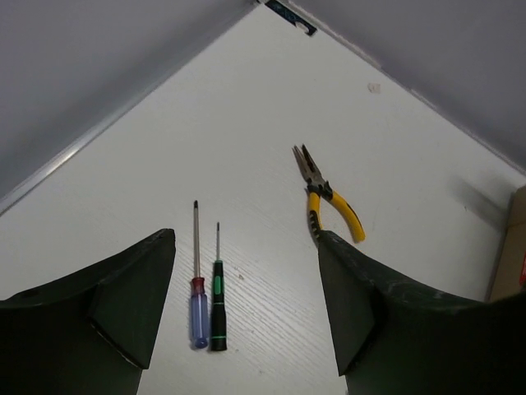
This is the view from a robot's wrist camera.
Which side of the blue screwdriver located at (200, 302) is the inner side, facing the pliers located at (318, 188), in the image, right or left?
Answer: right
If someone pokes the right side of the pliers located at (318, 188) from the camera's perspective, does it slide closer or farther with respect to the blue screwdriver located at (200, 302)?
Answer: closer
